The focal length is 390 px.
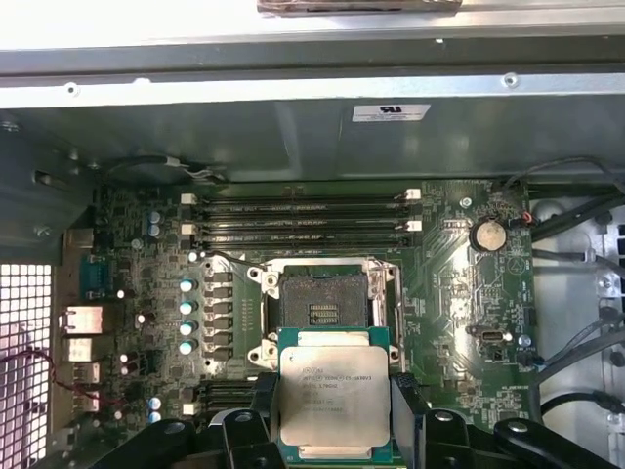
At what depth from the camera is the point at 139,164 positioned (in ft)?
0.723

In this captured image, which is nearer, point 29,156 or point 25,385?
point 29,156

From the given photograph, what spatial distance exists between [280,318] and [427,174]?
0.137 meters

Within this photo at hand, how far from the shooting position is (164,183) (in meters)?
0.269

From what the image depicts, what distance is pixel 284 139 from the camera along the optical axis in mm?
190

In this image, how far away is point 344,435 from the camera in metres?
0.151

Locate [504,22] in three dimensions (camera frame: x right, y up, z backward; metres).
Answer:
(0.060, 0.067, -0.118)

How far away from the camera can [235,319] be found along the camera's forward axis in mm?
263

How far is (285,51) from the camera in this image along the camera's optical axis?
0.119m

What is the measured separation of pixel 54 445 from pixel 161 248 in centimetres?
13.2

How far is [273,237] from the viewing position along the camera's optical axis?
0.873 feet

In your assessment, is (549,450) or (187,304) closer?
(549,450)

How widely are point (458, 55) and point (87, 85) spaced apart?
11.7 centimetres

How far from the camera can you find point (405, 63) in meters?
0.120

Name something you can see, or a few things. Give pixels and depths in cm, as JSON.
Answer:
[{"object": "cpu", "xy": [334, 396], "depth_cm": 15.2}]

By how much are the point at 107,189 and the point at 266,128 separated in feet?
0.517

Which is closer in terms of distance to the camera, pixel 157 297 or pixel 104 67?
pixel 104 67

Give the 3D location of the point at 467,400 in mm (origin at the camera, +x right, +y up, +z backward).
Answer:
(105, -107, -256)
